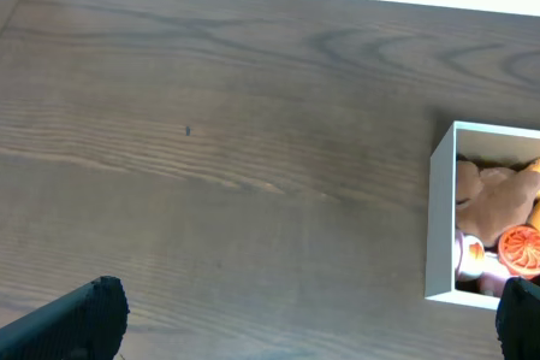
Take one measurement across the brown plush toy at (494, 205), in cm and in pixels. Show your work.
Physical size: about 8.8 cm
Edge pixels: (489, 246), (500, 167)
Size in pixels = sqrt((500 - 489)^2 + (246 - 167)^2) = 80 px
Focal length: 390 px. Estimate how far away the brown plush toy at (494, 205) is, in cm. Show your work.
Depth = focal length * physical size / size in pixels = 390 * 8.8 / 80 = 42.9 cm
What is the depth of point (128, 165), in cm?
54.0
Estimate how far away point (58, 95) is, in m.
0.587
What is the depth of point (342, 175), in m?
0.525
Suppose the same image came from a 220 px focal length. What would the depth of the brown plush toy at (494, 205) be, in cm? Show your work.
Depth = focal length * physical size / size in pixels = 220 * 8.8 / 80 = 24.2 cm
